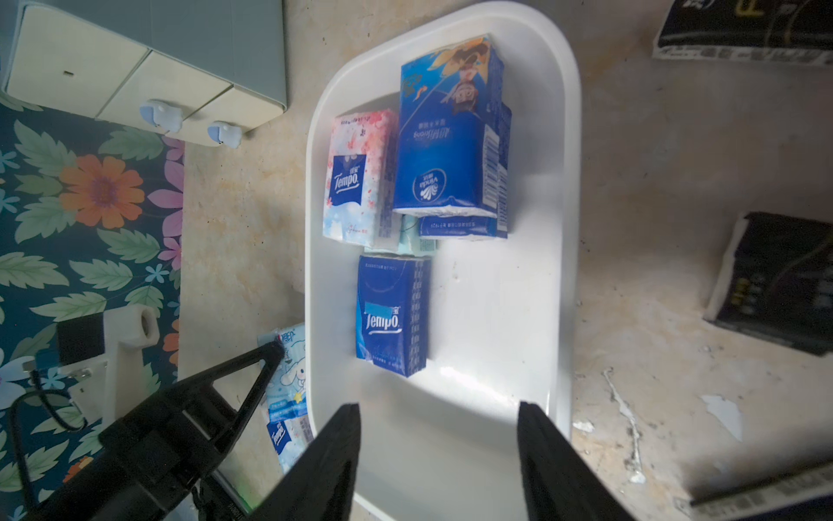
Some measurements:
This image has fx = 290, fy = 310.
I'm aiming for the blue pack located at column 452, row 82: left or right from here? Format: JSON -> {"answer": "right"}
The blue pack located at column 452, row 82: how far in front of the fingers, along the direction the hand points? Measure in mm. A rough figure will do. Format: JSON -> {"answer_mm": 95}
